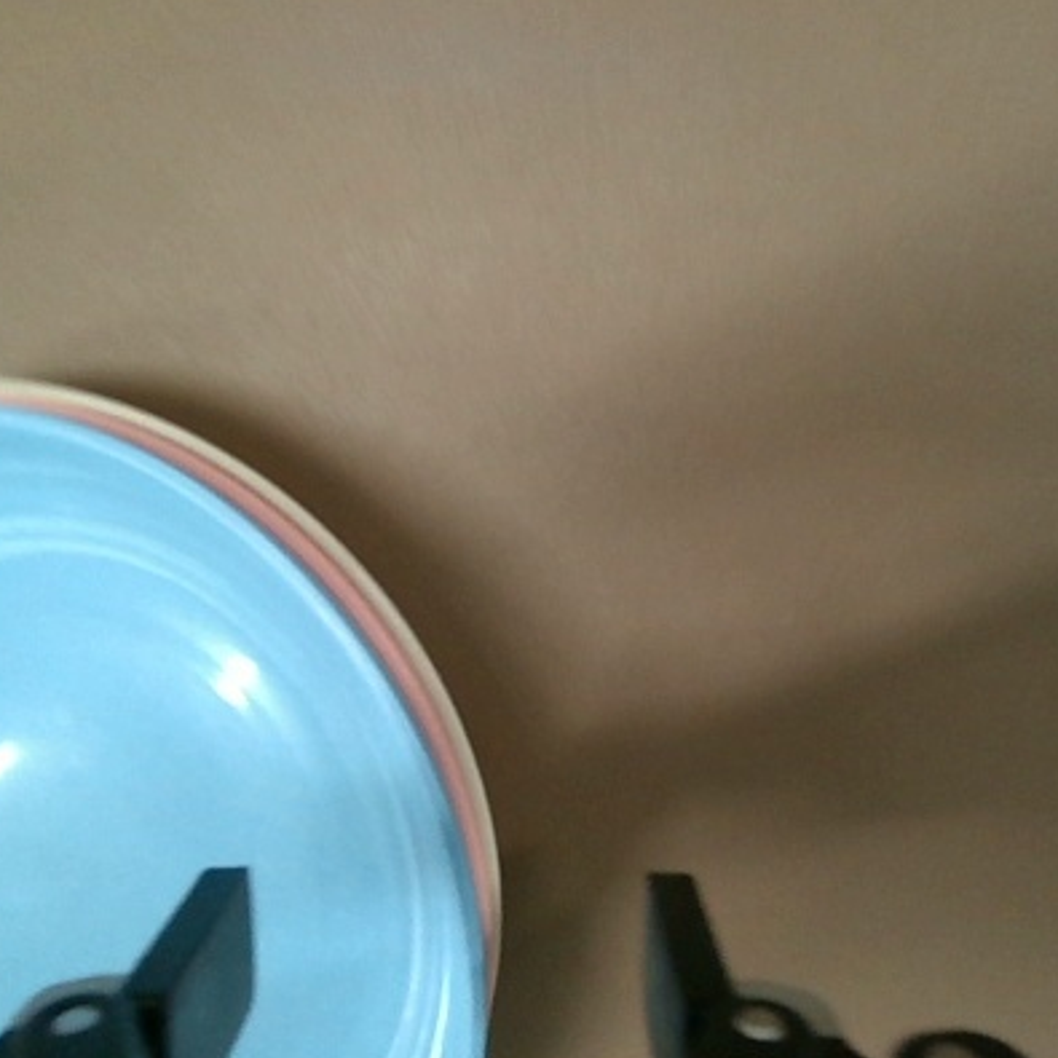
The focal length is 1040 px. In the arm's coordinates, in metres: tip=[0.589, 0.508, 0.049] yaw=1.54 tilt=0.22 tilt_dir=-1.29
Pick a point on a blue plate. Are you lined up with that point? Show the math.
Blue plate: at (12, 756)
Going straight down, the gripper lands at: (492, 850)
Gap right in the image ≈ -0.107 m
Gap up in the image ≈ 0.006 m
Image right, in the arm's axes = (cos(yaw), sin(yaw)) = (cos(1.54), sin(1.54)) = (0.031, 1.000)
Image up, in the arm's axes = (-sin(yaw), cos(yaw)) = (-1.000, 0.031)
Move = gap right × image right + gap up × image up = -0.107 × (0.031, 1.000) + 0.006 × (-1.000, 0.031) = (-0.009, -0.107) m
Goal = tip + move = (0.589, 0.508) + (-0.009, -0.107) = (0.580, 0.401) m
Distance to move = √((-0.009)² + (-0.107)²) = 0.107 m
Lined up (within 0.02 m)? 0.107 ≥ 0.02, so no
